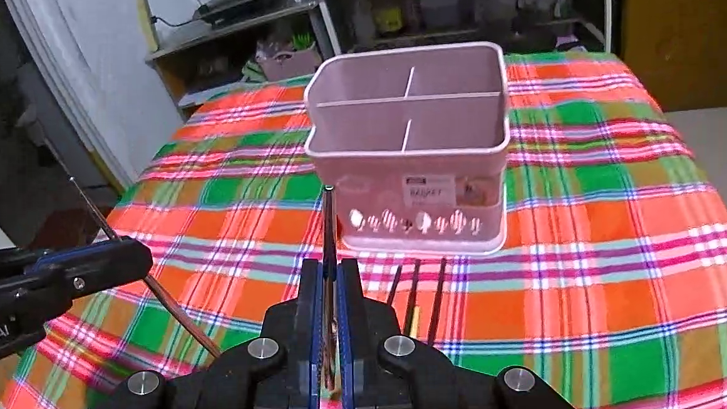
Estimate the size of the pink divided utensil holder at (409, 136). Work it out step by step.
Real size ≈ 16.9 cm
Opposite edges: (406, 48), (408, 252)
Size in pixels = √((408 − 406)² + (252 − 48)²) = 204 px
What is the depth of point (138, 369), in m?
0.293
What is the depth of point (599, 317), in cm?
20.8
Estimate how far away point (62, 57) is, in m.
1.073
